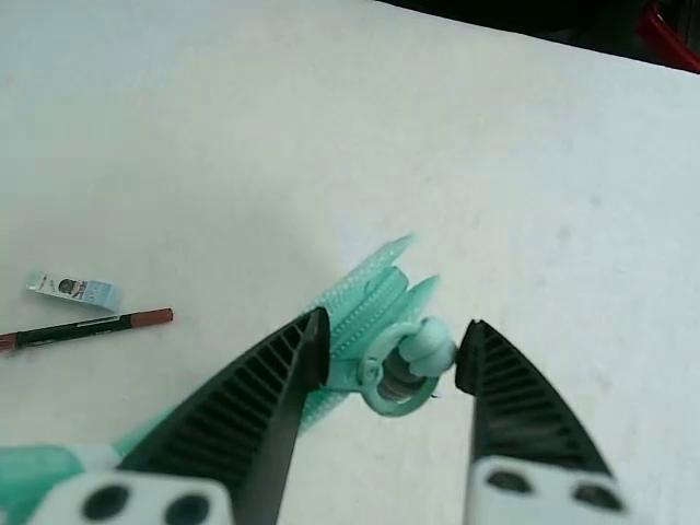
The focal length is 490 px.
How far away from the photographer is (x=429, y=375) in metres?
0.14

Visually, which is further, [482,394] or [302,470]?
[302,470]

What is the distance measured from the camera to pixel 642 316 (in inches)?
11.84

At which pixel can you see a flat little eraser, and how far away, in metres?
[74, 290], 0.309 metres

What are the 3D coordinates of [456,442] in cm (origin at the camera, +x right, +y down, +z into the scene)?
(5.7, 10.7, 29.5)

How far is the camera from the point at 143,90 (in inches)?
12.82

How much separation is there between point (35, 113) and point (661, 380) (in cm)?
43.1

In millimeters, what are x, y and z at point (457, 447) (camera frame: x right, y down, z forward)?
(57, 110, 295)

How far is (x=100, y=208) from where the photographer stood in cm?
31.6

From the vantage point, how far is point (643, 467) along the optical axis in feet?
0.96

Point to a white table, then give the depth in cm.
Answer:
(547, 164), 31.1 cm

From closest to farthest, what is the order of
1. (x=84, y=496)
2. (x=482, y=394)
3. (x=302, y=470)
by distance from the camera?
(x=84, y=496) → (x=482, y=394) → (x=302, y=470)

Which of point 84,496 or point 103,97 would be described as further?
point 103,97

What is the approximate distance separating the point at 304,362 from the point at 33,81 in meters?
0.33

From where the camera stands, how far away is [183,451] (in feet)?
0.29

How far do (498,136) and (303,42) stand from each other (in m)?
0.14

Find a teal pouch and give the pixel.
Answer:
(365, 290)

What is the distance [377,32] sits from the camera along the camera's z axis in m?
0.33

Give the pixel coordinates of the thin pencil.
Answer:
(88, 325)

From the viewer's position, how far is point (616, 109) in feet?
1.03

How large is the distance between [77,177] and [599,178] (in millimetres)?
332
